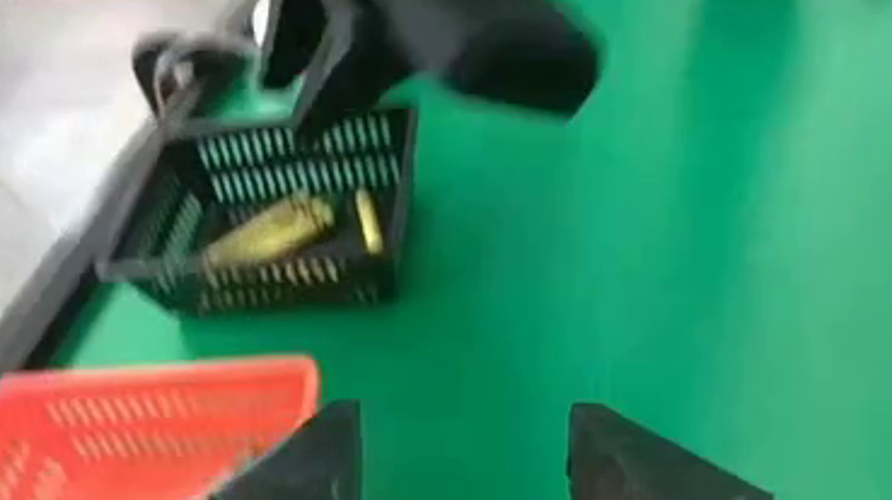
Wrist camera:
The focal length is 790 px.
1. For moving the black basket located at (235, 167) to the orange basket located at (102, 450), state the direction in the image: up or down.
down
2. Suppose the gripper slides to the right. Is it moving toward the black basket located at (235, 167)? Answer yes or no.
No
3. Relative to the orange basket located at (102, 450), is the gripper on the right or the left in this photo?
right
